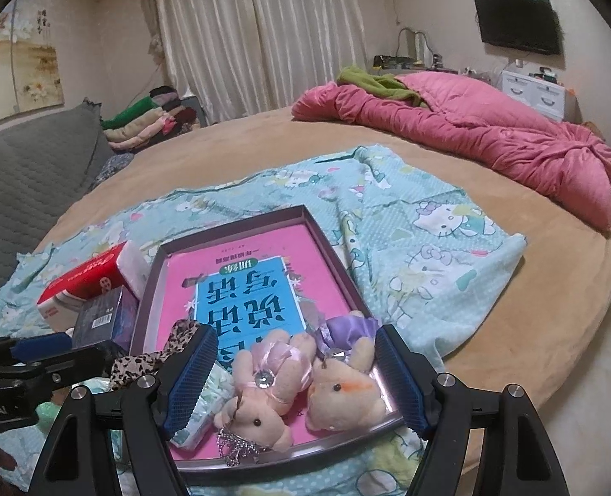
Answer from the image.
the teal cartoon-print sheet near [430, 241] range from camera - 314 mm
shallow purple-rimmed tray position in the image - [237, 227]
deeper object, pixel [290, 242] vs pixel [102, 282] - Pixel [290, 242]
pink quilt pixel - [471, 136]
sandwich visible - 0
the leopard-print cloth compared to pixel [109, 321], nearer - The leopard-print cloth
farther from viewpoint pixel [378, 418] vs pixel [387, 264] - Pixel [387, 264]
